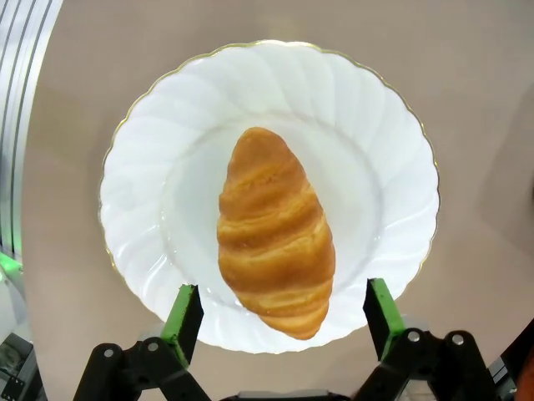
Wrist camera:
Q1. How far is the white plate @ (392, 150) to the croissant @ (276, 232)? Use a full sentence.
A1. The real-world distance between the white plate @ (392, 150) and the croissant @ (276, 232) is approximately 8.5 cm.

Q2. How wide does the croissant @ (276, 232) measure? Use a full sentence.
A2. The croissant @ (276, 232) has a width of 6.3 cm.

